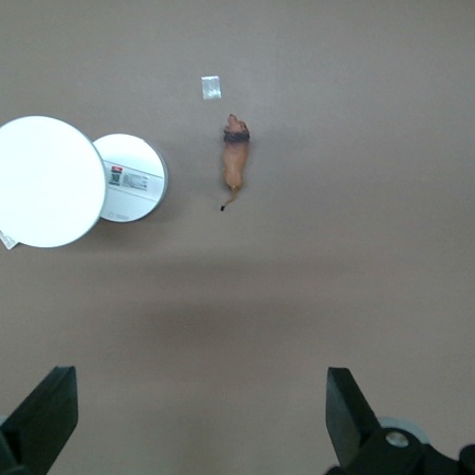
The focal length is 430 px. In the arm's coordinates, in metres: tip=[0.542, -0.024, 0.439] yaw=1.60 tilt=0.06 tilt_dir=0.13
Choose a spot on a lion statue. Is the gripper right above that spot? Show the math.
Lion statue: at (234, 158)
Going straight down, the gripper lands at: (220, 213)
Error right in the picture ≈ 0.020 m
Error up in the picture ≈ 0.078 m
Picture right, in the arm's axes = (cos(yaw), sin(yaw)) = (cos(1.60), sin(1.60)) = (-0.029, 1.000)
Picture up, in the arm's axes = (-sin(yaw), cos(yaw)) = (-1.000, -0.029)
Move = error right × picture right + error up × picture up = 0.020 × (-0.029, 1.000) + 0.078 × (-1.000, -0.029) = (-0.079, 0.018) m
Target = tip + move = (0.542, -0.024) + (-0.079, 0.018) = (0.463, -0.006) m
Distance to move = √((-0.079)² + 0.018²) = 0.081 m
Lined up (within 0.02 m)? 0.081 ≥ 0.02, so no
